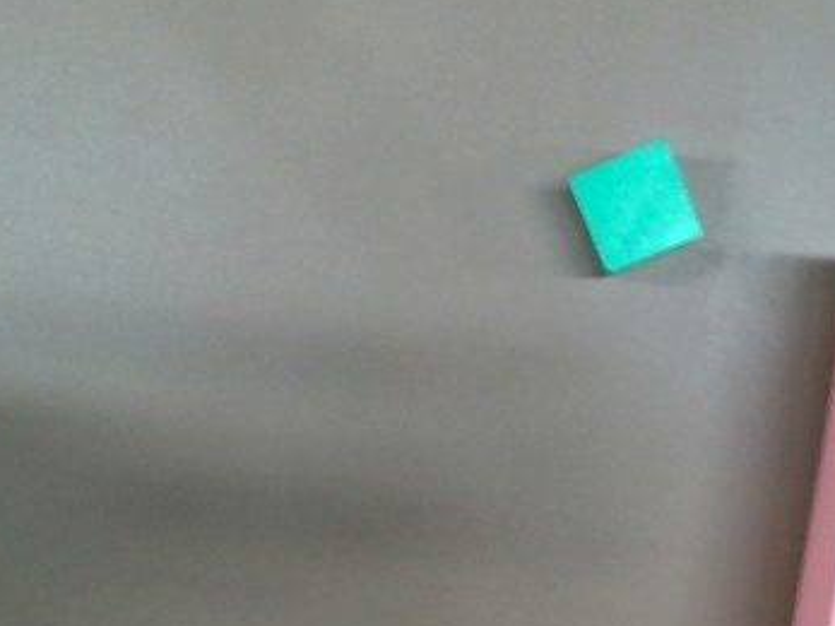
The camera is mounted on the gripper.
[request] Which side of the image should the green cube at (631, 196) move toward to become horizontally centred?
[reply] left
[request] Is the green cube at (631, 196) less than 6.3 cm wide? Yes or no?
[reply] yes
